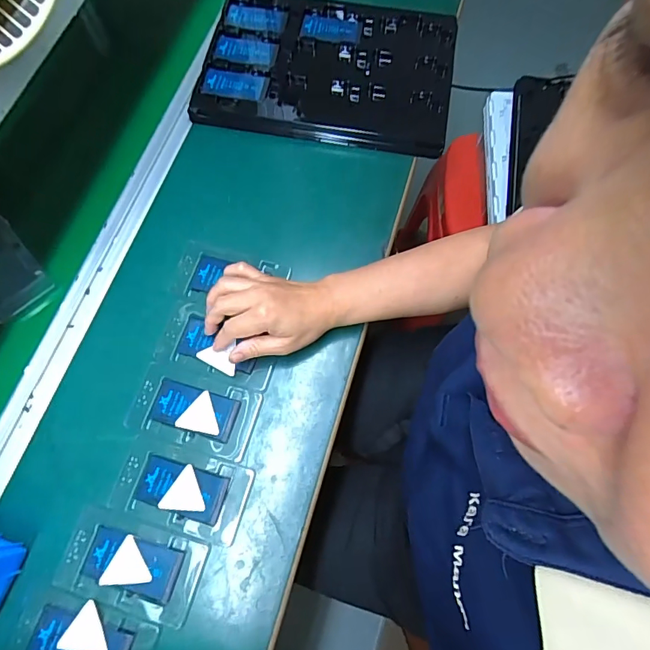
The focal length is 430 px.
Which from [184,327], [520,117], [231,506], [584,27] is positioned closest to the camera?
[231,506]

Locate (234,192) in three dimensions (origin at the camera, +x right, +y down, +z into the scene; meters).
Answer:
(-0.115, -0.168, 0.552)

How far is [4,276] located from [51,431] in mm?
193

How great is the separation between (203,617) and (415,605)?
0.258 m

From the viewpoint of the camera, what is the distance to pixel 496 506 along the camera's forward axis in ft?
0.703

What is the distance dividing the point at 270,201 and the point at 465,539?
0.442 meters

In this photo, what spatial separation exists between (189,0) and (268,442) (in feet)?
2.326

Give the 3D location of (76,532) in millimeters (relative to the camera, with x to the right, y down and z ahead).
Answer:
(-237, 198, 415)

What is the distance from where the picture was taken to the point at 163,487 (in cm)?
42.7

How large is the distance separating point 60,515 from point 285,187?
44.1 cm

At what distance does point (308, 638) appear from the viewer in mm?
814

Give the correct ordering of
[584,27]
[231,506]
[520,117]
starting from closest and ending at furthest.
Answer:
[231,506]
[520,117]
[584,27]

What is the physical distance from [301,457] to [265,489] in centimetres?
4.7

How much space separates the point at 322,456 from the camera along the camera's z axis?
44.7 centimetres

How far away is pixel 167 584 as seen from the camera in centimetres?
40.6

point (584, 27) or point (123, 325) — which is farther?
point (584, 27)

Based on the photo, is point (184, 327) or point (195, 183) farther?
point (195, 183)

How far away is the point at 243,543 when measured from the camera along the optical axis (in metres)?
0.420

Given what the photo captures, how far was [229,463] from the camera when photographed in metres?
0.440

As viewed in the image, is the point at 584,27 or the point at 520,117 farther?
the point at 584,27

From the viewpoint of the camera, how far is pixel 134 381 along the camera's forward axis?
46.2 cm

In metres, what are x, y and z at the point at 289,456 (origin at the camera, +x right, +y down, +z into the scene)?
(-0.036, 0.135, 0.446)

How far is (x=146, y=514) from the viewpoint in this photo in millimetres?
419
